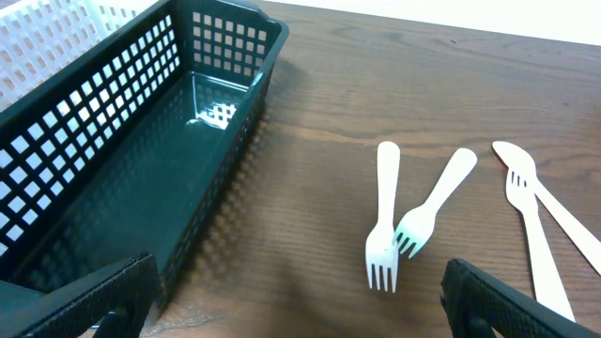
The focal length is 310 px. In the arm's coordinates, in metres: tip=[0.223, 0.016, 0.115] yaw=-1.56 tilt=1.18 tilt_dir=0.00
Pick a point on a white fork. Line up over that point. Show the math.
White fork: pixel (380, 248)
Going straight down, the gripper lands: below the picture
Gap right in the picture: about 0.071 m
Gap up in the picture: about 0.080 m
Picture right, in the arm's axes = (cos(yaw), sin(yaw)) = (cos(-1.56), sin(-1.56)) = (0.011, -1.000)
Picture up, in the arm's axes = (-sin(yaw), cos(yaw)) = (1.000, 0.011)
Move = gap right * picture right + gap up * picture up = 0.071 * (0.011, -1.000) + 0.080 * (1.000, 0.011) = (0.081, -0.070) m
Target = tip + move = (0.223, 0.016) + (0.081, -0.070) = (0.304, -0.054) m
Length of the move = sqrt(0.081^2 + (-0.070)^2) = 0.107 m
Lined up before moving (within 0.02 m)? 0.107 >= 0.02, so no
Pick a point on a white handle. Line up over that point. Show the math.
White handle: pixel (389, 151)
Going straight down, the gripper lands: below the picture
Gap right in the picture: about 0.098 m
Gap up in the picture: about 0.191 m
Picture right, in the arm's axes = (cos(yaw), sin(yaw)) = (cos(-1.56), sin(-1.56)) = (0.011, -1.000)
Picture up, in the arm's axes = (-sin(yaw), cos(yaw)) = (1.000, 0.011)
Move = gap right * picture right + gap up * picture up = 0.098 * (0.011, -1.000) + 0.191 * (1.000, 0.011) = (0.192, -0.096) m
Target = tip + move = (0.223, 0.016) + (0.192, -0.096) = (0.415, -0.080) m
Length of the move = sqrt(0.192^2 + (-0.096)^2) = 0.215 m
Lined up before moving (within 0.02 m)? 0.215 >= 0.02, so no
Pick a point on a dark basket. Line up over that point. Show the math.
Dark basket: pixel (124, 137)
Going straight down, the gripper lands: below the picture
Gap right in the picture: about -0.163 m
Gap up in the picture: about 0.176 m
Picture right, in the arm's axes = (cos(yaw), sin(yaw)) = (cos(-1.56), sin(-1.56)) = (0.011, -1.000)
Picture up, in the arm's axes = (-sin(yaw), cos(yaw)) = (1.000, 0.011)
Move = gap right * picture right + gap up * picture up = -0.163 * (0.011, -1.000) + 0.176 * (1.000, 0.011) = (0.174, 0.165) m
Target = tip + move = (0.223, 0.016) + (0.174, 0.165) = (0.397, 0.181) m
Length of the move = sqrt(0.174^2 + 0.165^2) = 0.240 m
Lined up before moving (within 0.02 m)? 0.240 >= 0.02, so no
